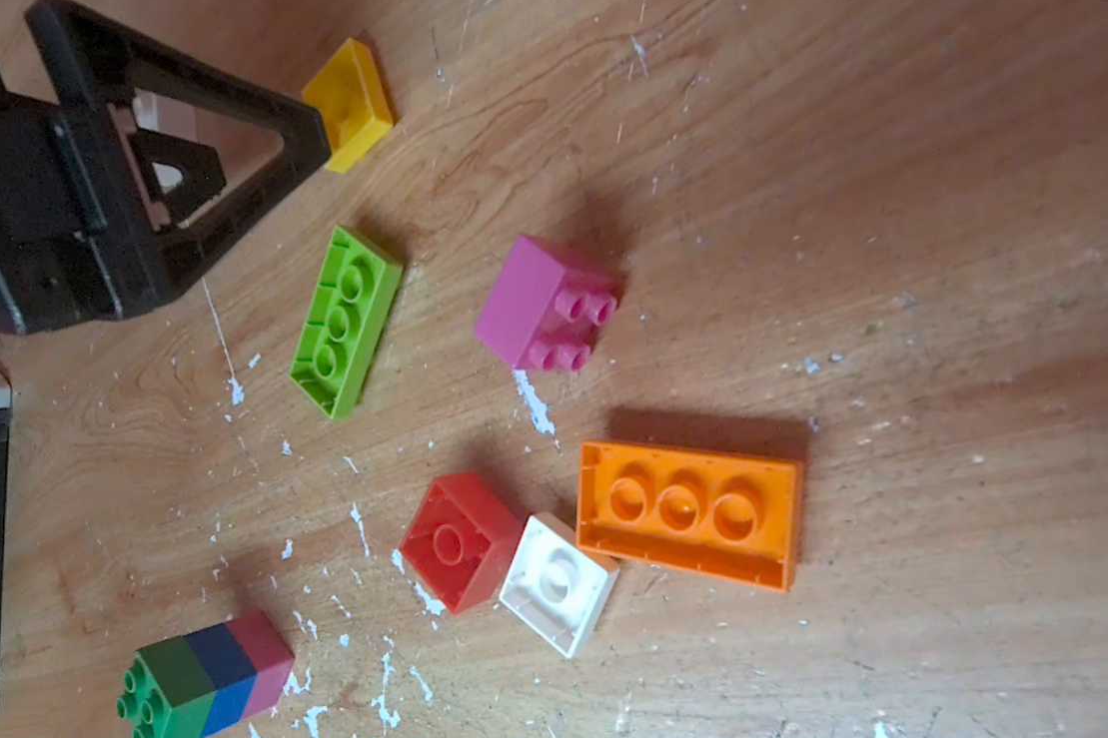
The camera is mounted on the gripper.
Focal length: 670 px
Q: What width must the gripper clear to close on the pink brick near (555, 294) (centimeters)?
A: 3.6
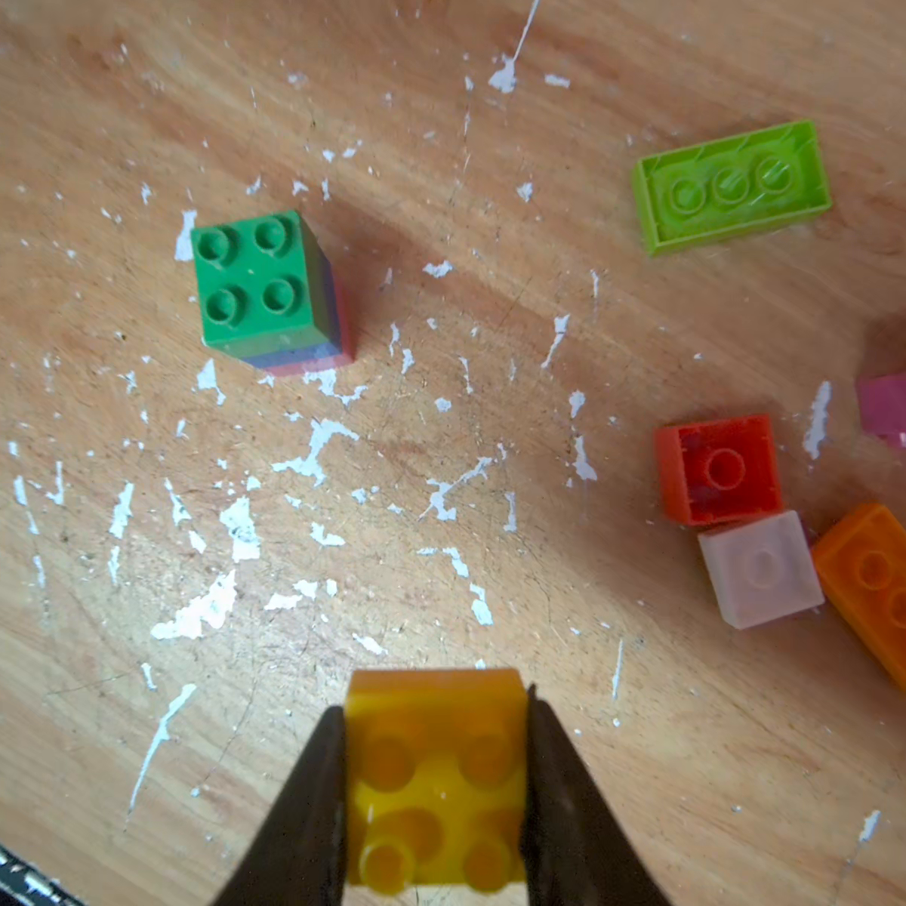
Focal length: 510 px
Q: What width must the gripper clear to close on the green brick near (731, 186) (centimeters)?
A: 3.5
